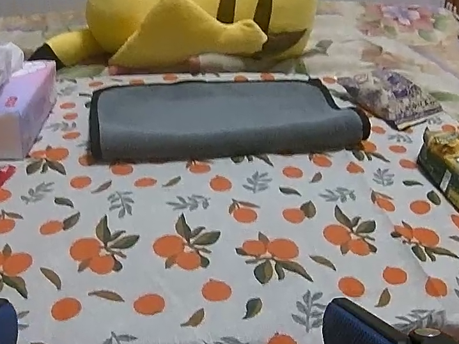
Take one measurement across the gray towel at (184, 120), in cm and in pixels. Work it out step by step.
True span ≈ 29.9 cm
Edge pixels: (88, 126), (358, 110)
Span in the image = √((358 − 88)² + (126 − 110)²) = 270 px
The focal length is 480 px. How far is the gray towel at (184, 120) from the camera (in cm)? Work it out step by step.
Depth = focal length × true span ÷ span in the image = 480 × 29.9 ÷ 270 = 53.2 cm
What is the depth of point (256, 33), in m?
0.702
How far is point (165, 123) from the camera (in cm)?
51.8
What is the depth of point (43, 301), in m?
0.320
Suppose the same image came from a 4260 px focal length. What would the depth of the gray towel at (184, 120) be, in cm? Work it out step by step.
Depth = focal length × true span ÷ span in the image = 4260 × 29.9 ÷ 270 = 471.8 cm
